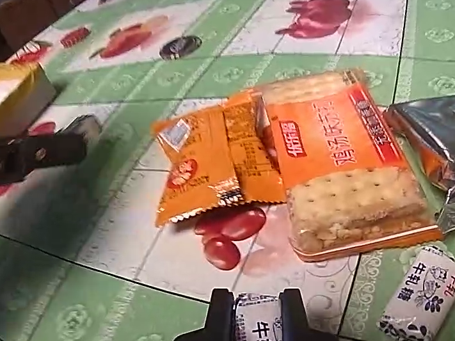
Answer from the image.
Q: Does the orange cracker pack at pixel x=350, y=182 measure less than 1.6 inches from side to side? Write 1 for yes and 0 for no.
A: 0
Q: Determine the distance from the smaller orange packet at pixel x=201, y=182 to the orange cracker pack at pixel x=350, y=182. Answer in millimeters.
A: ~67 millimeters
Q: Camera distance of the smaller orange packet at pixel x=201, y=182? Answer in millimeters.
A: 179 millimeters.
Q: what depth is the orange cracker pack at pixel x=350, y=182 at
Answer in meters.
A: It's roughly 0.156 meters from the lens.
